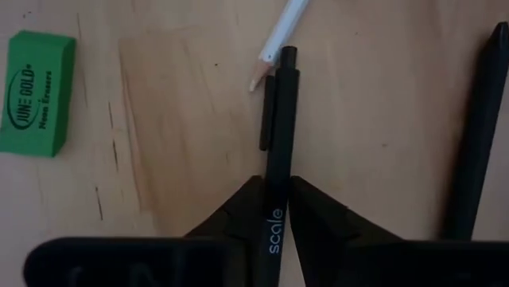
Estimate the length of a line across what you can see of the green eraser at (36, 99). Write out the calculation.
Actual size ~ 4.6 cm
Opposite edges: (31, 155), (44, 33)
Apparent size = sqrt((44 - 31)**2 + (155 - 33)**2) = 123 px
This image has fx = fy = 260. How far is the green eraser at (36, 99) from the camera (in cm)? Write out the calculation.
Distance = focal length * actual size / apparent size = 260 * 4.6 / 123 = 9.7 cm
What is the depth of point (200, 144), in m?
0.107
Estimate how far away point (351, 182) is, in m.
0.112
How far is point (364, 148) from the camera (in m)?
0.112
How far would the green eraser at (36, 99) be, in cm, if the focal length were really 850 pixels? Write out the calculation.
Distance = focal length * actual size / apparent size = 850 * 4.6 / 123 = 31.8 cm
